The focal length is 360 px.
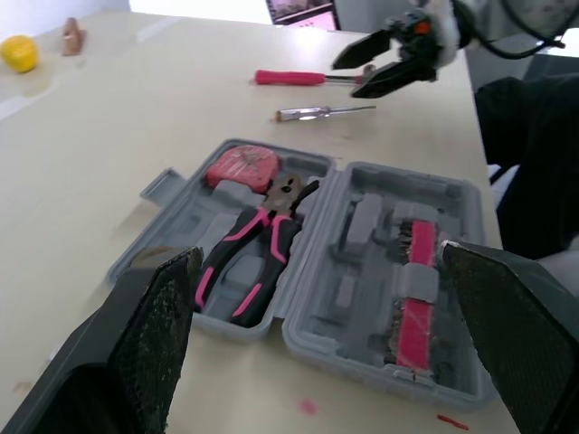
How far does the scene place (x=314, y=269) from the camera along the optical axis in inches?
9.32

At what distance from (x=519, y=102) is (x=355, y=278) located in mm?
693

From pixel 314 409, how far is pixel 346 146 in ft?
0.875

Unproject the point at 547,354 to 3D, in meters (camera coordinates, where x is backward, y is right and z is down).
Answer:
(-0.062, 0.045, 0.024)

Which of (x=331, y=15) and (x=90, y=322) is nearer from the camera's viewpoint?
(x=90, y=322)

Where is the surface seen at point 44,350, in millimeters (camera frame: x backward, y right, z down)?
(-223, -154, 82)

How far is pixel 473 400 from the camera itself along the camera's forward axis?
17.7cm

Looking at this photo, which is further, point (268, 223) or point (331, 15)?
point (331, 15)

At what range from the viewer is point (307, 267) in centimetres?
23.9

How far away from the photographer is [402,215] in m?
0.274

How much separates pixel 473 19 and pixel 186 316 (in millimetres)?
397

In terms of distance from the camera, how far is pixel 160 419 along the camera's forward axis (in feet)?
0.231

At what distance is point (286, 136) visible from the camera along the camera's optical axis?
0.404 metres

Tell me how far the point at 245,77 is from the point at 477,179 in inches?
13.96

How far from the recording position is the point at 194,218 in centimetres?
29.5

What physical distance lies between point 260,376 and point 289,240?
9.2cm

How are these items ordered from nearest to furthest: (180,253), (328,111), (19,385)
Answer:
(180,253) → (19,385) → (328,111)

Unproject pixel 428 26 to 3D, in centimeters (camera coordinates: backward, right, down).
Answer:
(-34.3, 13.4, -18.7)

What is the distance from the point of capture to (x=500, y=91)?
0.753m

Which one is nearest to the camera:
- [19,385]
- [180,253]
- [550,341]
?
[550,341]

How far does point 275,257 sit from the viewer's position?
9.62 inches

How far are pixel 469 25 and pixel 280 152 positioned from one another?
0.225m

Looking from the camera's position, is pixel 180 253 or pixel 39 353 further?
pixel 39 353
